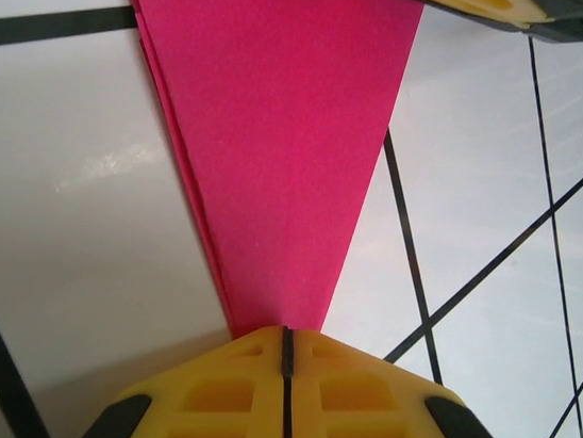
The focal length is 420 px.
Q1. In the approach direction, what's the distance between the fingertips and the paper plane located at (273, 119)? [cm]
A1. 2.3 cm

Q2. How far should the hand move laterally to line up with the paper plane located at (273, 119)? [cm]
A2. Left by 0.3 cm

Q3. Along the tool's up/down axis, how far is the paper plane located at (273, 119) from the gripper's pointing line? [cm]
A3. Up by 4.6 cm

